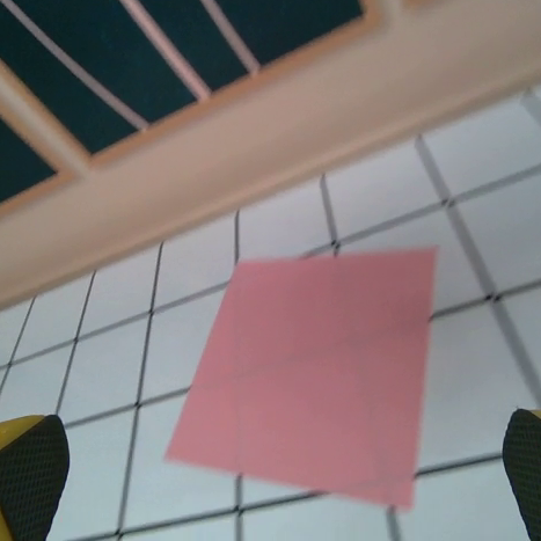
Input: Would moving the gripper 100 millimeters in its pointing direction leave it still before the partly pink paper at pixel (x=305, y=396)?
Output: Yes
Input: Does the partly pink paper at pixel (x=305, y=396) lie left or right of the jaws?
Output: Right
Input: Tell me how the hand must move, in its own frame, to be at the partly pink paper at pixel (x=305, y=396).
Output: Right: 19 millimeters, then down: 159 millimeters, then forward: 187 millimeters
